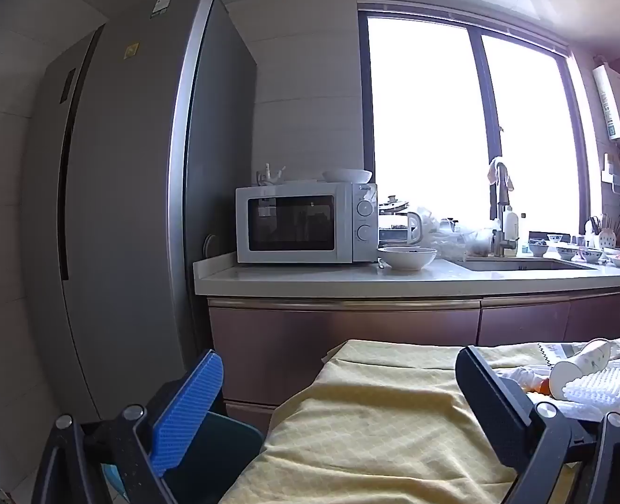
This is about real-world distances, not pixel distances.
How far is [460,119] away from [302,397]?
1.465 m

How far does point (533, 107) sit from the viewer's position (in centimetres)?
114.8

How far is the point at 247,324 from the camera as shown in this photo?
0.723 m

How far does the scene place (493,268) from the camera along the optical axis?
1006mm

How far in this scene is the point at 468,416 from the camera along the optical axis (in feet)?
0.824

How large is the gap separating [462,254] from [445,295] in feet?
1.698

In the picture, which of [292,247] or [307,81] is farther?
[307,81]

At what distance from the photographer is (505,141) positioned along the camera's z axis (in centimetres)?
121.2

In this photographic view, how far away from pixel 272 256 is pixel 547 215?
149.3 centimetres

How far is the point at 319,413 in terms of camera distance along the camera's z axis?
0.303m

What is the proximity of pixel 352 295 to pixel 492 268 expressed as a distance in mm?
719

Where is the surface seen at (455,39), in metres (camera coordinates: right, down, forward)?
(0.788, -1.246, 1.166)

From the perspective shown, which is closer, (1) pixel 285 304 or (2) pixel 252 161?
(1) pixel 285 304

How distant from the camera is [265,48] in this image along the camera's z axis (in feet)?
3.885

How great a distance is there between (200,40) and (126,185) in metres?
0.476

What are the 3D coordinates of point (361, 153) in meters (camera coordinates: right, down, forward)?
(0.218, -0.438, 1.210)

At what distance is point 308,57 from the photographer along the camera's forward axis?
1.178m

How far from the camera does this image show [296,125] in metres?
1.220

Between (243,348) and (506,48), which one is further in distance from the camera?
(506,48)

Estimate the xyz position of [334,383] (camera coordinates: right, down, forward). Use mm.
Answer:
(30, 172, 351)

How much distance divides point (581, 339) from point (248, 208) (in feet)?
3.902
